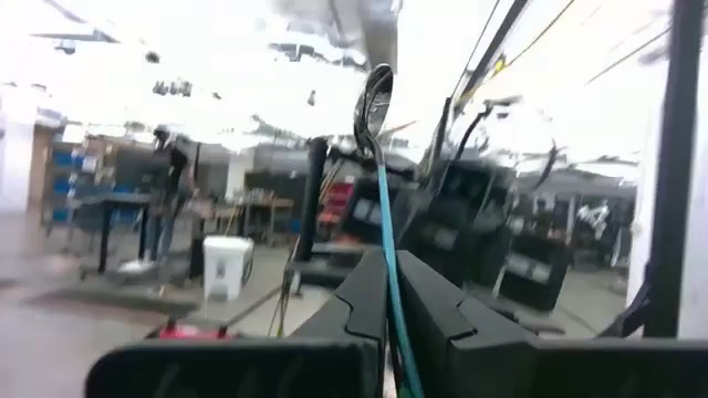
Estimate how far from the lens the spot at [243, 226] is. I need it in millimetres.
It's roughly 5026mm from the lens.
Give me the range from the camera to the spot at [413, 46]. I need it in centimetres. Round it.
351cm from the camera.
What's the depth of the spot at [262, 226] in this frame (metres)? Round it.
The spot at [262, 226] sits about 5.09m away.
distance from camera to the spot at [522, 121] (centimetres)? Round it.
Approximately 401cm.
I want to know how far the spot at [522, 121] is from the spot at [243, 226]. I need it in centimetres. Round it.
approx 381cm
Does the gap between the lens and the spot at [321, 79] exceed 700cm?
no
